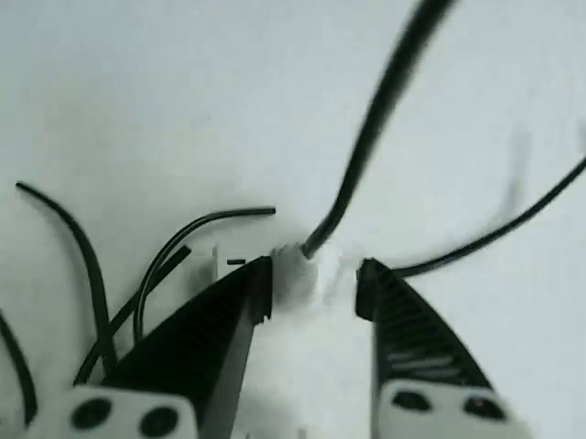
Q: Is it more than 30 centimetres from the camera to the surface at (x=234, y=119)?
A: No.
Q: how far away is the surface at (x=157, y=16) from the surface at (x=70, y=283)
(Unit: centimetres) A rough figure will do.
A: About 14 centimetres.
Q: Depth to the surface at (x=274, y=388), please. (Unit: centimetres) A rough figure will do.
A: 17 centimetres.
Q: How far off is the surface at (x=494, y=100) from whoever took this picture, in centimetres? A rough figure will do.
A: Maybe 21 centimetres.
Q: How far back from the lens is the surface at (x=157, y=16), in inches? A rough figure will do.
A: It's 9 inches away.
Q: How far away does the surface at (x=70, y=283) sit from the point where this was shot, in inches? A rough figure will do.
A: Roughly 7 inches.
